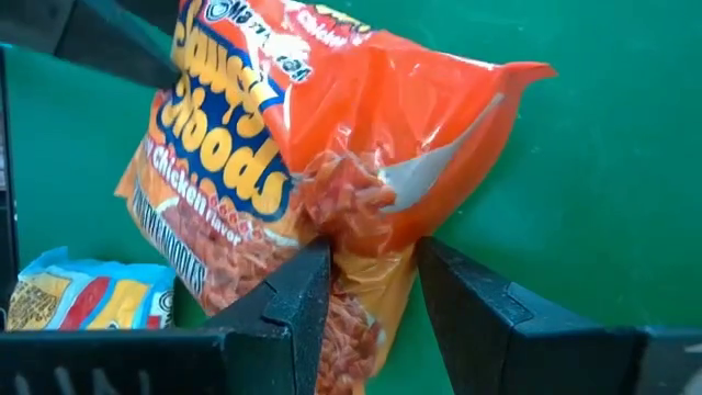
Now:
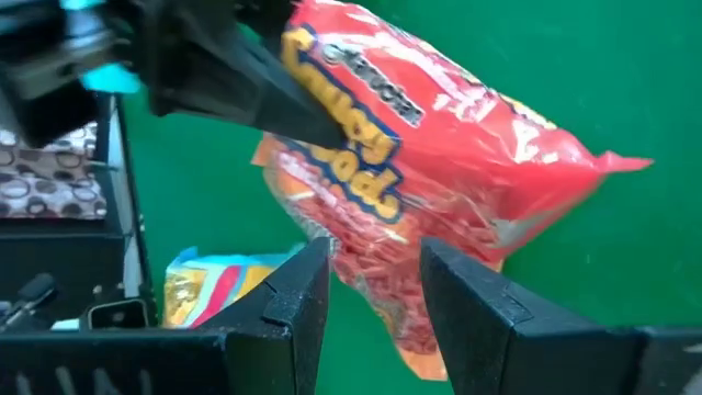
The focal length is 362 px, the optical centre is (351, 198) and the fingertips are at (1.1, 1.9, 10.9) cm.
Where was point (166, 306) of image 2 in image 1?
[7, 324]
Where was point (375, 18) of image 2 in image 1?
out of view
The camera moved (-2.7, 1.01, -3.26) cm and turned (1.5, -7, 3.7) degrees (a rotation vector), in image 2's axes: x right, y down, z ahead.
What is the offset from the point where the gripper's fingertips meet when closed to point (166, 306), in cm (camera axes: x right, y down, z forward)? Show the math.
In image 1: (7, 324)
Lens distortion: small
With the camera's turn undone = (7, 324) rotated by (-1.5, 7, -3.7) degrees = (88, 341)
Shift in x = 88 - 166 = -78 px
Pixels from centre = 88 - 351 = -263 px
Depth = (focal length × move right - pixels from centre × move ahead) / shift = (362 × (-2.7) - (-263) × (-3.26)) / (-78) = (-977.4 - 857.38) / (-78) = -1834.78 / (-78) = 23.5 cm
Right of the camera ≈ -12.2 cm
Down from the camera ≈ 7.1 cm
Offset = (right, down, depth) - fingertips = (-12.2, 7.1, 23.5) - (1.1, 1.9, 10.9) = (-13.3, 5.2, 12.6) cm
Between the fingers? no
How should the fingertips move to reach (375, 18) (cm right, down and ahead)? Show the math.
In image 1: out of view, so can't triangulate
Depth by eye ≈ 13.9 cm
Right of the camera = (x - centre x) × depth / focal length = (375 - 351) × 13.9 / 362 = 0.9 cm
Down from the camera = (y - centre y) × depth / focal length = (18 - 198) × 13.9 / 362 = -6.9 cm
Offset = (right, down, depth) - fingertips = (0.9, -6.9, 13.9) - (1.1, 1.9, 10.9) = (-0.2, -8.8, 3.0) cm
Between the fingers? no
